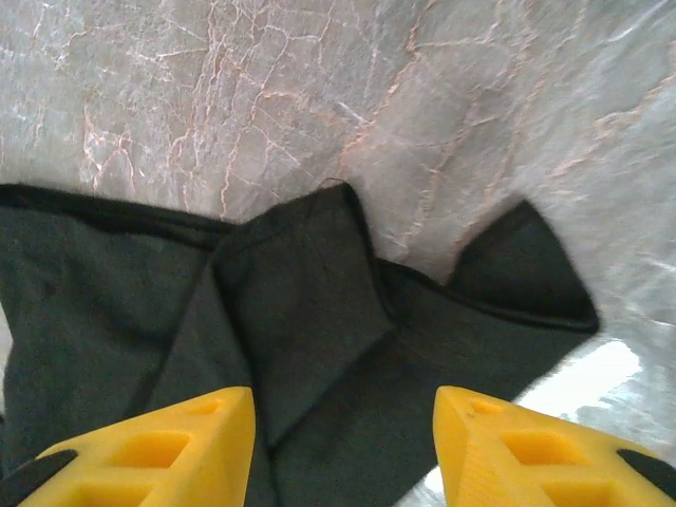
fingertips to the black cloth at (142, 308): 0.119 m
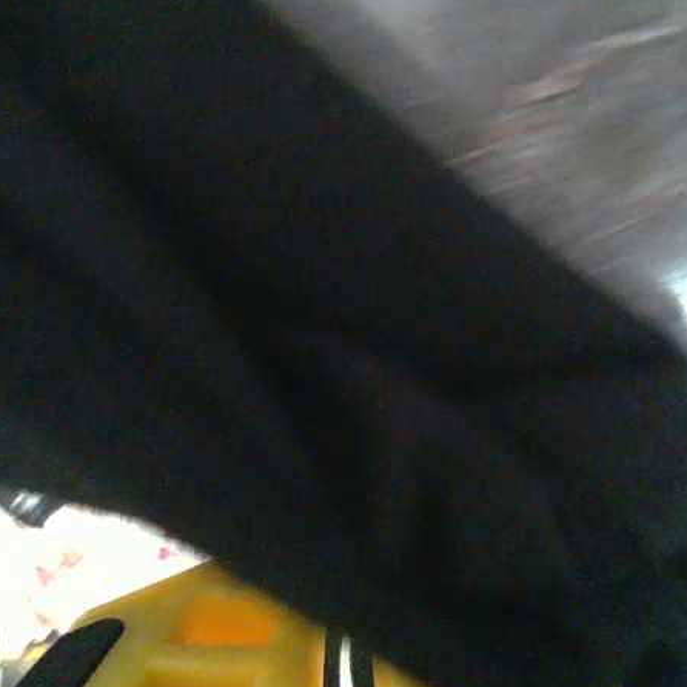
fingertips to the black cloth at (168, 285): 0.052 m
